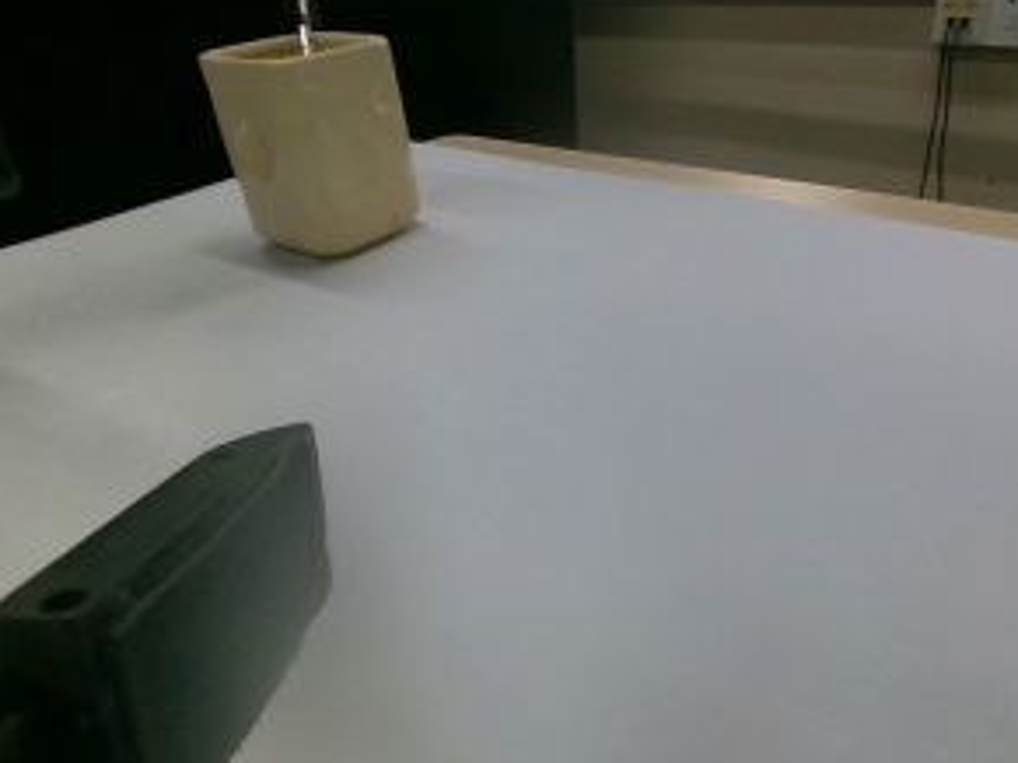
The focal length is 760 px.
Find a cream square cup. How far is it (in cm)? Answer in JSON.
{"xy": [309, 110], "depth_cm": 39.2}
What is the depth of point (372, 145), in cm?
42.5
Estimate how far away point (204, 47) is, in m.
0.871
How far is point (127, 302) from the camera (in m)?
0.404
